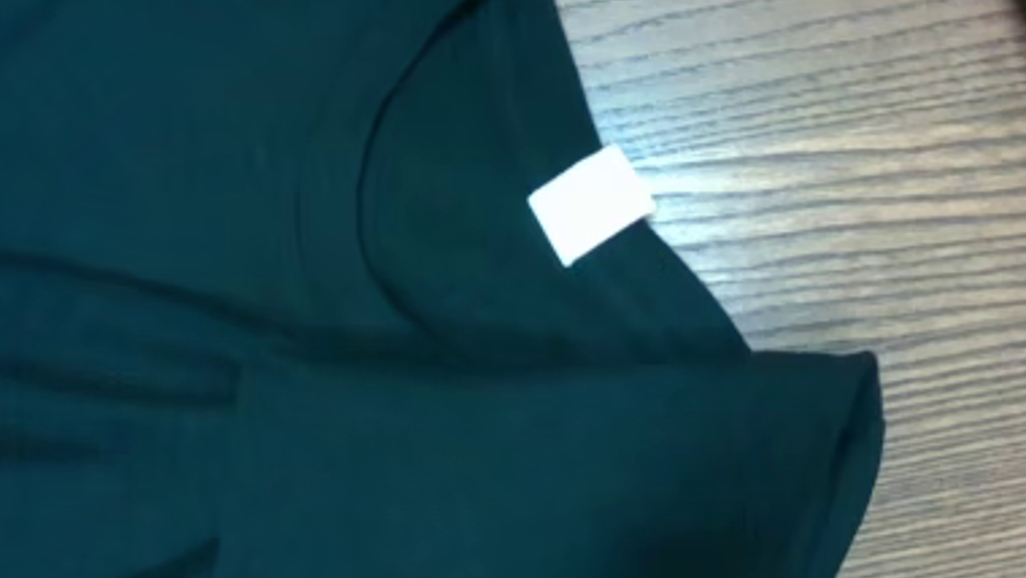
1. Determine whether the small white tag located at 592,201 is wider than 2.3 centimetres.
yes
